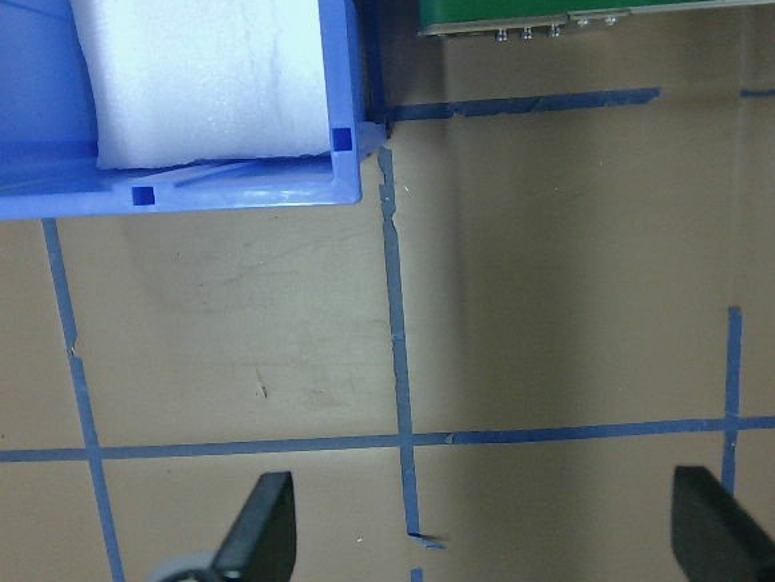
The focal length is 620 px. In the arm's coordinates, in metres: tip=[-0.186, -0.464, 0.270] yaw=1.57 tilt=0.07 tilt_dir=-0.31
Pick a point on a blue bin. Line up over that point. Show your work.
Blue bin: pixel (43, 34)
Spot straight below the gripper: (458, 275)
Gap right in the picture ≈ -0.236 m
Gap up in the picture ≈ 0.157 m
Picture right, in the arm's axes = (cos(yaw), sin(yaw)) = (cos(1.57), sin(1.57)) = (0.001, 1.000)
Picture up, in the arm's axes = (-sin(yaw), cos(yaw)) = (-1.000, 0.001)
Move = gap right * picture right + gap up * picture up = -0.236 * (0.001, 1.000) + 0.157 * (-1.000, 0.001) = (-0.157, -0.236) m
New position = tip + move = (-0.186, -0.464) + (-0.157, -0.236) = (-0.343, -0.700) m
Length of the move = sqrt((-0.157)^2 + (-0.236)^2) = 0.283 m
Lined up to begin with (within 0.02 m)? 0.283 >= 0.02, so no
